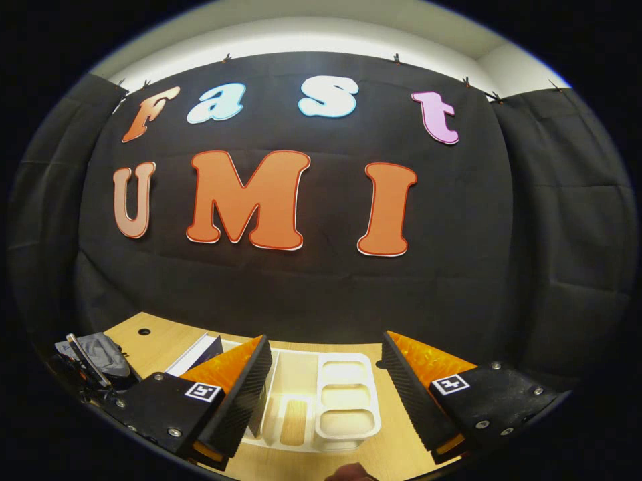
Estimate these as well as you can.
Along the camera's viewing axis, the dark book seen at column 202, row 351 is 276 mm out.
The camera is separated from the bookshelf seen at column 343, row 401 by 254 mm.
The camera is separated from pixel column 400, row 300 by 626 mm.
